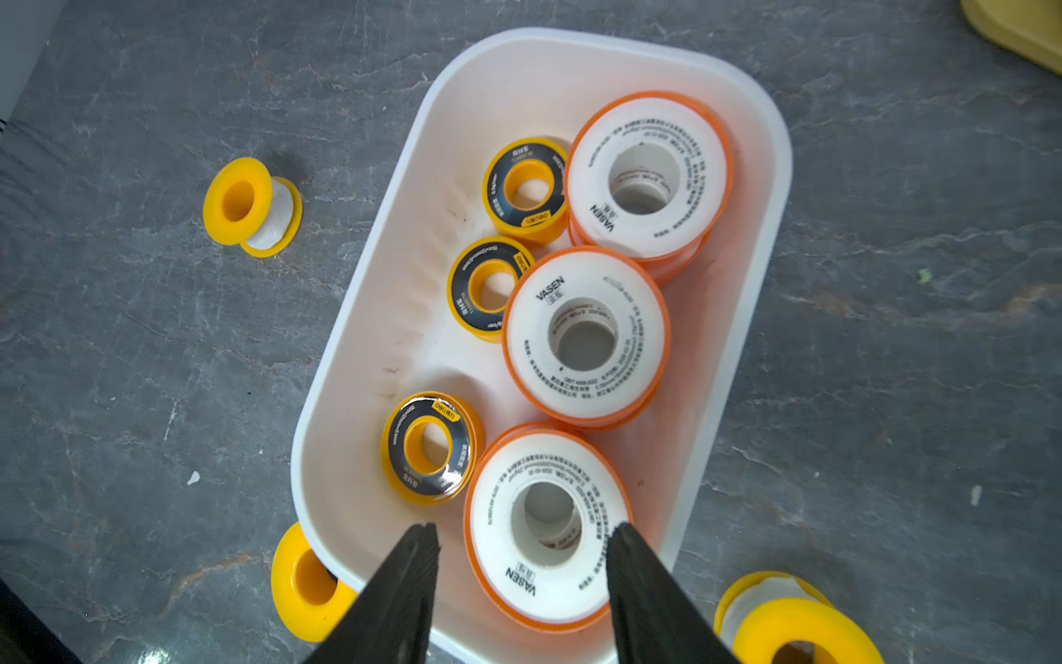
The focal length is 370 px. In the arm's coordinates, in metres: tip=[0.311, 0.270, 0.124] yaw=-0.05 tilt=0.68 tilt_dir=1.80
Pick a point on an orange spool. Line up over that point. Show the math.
Orange spool: pixel (545, 527)
Going straight down, the gripper lands at: (553, 489)
Gap right in the picture ~ -0.006 m
Gap up in the picture ~ -0.017 m
Picture right, in the arm's axes = (cos(yaw), sin(yaw)) = (cos(-0.05), sin(-0.05)) = (0.999, -0.050)
Picture up, in the arm's axes = (-sin(yaw), cos(yaw)) = (0.050, 0.999)
Move = gap right * picture right + gap up * picture up = -0.006 * (0.999, -0.050) + (-0.017) * (0.050, 0.999) = (-0.007, -0.017) m
Goal = tip + move = (0.311, 0.270) + (-0.007, -0.017) = (0.304, 0.253) m
Length of the move = sqrt((-0.007)**2 + (-0.017)**2) = 0.018 m
Lined up to begin with (within 0.02 m)? 0.018 < 0.02, so yes
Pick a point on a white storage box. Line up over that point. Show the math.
White storage box: pixel (516, 92)
Going straight down, the gripper lands at: (553, 489)
Gap right in the picture ~ -0.019 m
Gap up in the picture ~ 0.181 m
Picture right, in the arm's axes = (cos(yaw), sin(yaw)) = (cos(-0.05), sin(-0.05)) = (0.999, -0.050)
Picture up, in the arm's axes = (-sin(yaw), cos(yaw)) = (0.050, 0.999)
Move = gap right * picture right + gap up * picture up = -0.019 * (0.999, -0.050) + 0.181 * (0.050, 0.999) = (-0.010, 0.182) m
Goal = tip + move = (0.311, 0.270) + (-0.010, 0.182) = (0.301, 0.452) m
Length of the move = sqrt((-0.010)**2 + 0.182**2) = 0.182 m
Lined up to begin with (within 0.02 m)? 0.182 >= 0.02, so no
